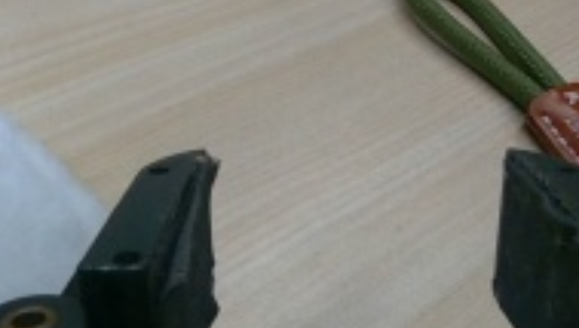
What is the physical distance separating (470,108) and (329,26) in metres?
0.050

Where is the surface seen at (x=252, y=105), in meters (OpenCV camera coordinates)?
(-0.010, -0.016, 0.181)

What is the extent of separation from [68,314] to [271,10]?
153 millimetres

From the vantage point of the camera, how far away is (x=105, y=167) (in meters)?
0.162

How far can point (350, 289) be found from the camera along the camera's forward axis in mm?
151

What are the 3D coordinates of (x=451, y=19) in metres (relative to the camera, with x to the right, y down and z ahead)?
(0.050, -0.045, 0.204)

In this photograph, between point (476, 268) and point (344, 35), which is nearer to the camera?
point (476, 268)

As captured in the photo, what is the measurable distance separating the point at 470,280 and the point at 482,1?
0.101 metres

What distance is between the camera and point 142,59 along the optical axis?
18.5 centimetres

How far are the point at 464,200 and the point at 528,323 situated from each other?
8.3cm

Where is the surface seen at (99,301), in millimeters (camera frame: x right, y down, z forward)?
(-20, 15, 71)

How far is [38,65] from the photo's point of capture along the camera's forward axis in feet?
0.584

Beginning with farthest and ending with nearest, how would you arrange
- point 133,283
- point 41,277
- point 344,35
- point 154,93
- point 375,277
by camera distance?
point 344,35 → point 154,93 → point 375,277 → point 41,277 → point 133,283

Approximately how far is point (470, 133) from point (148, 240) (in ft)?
0.432

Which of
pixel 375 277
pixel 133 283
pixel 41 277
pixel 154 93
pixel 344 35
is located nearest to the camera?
pixel 133 283

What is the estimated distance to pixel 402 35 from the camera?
0.209 metres

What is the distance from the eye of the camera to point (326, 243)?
158mm

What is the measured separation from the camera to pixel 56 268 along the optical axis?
100 millimetres

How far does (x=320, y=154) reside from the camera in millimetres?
174

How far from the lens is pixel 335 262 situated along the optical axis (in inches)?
6.10

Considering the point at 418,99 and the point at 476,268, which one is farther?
the point at 418,99

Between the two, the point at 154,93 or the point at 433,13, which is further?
the point at 433,13
